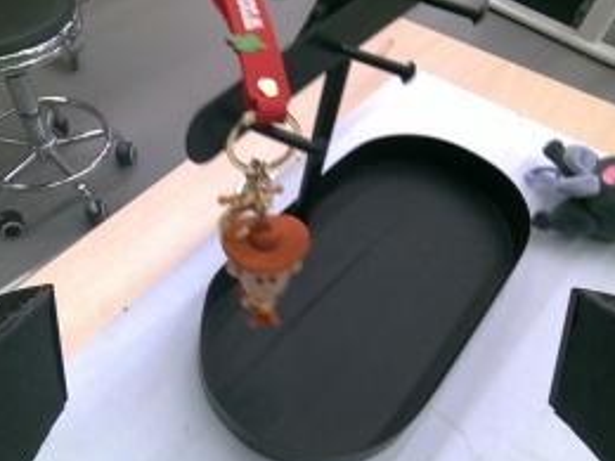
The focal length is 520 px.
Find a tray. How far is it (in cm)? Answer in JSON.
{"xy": [320, 384], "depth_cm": 33.0}
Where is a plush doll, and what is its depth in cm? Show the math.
Pixel: (611, 187)
Edge pixels: (589, 237), (608, 156)
Apparent size = √((608 - 589)² + (237 - 156)²) = 83 px
True size ≈ 6.6 cm
Depth = focal length · true size / apparent size = 520 · 6.6 / 83 = 41.3 cm
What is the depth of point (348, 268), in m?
0.385
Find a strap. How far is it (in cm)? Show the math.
Pixel: (256, 74)
Edge pixels: (240, 61), (279, 49)
Apparent size = √((279 - 240)² + (61 - 49)²) = 41 px
True size ≈ 1.6 cm
Depth = focal length · true size / apparent size = 520 · 1.6 / 41 = 20.3 cm
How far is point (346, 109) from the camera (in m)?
0.499
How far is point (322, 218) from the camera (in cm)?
41.1
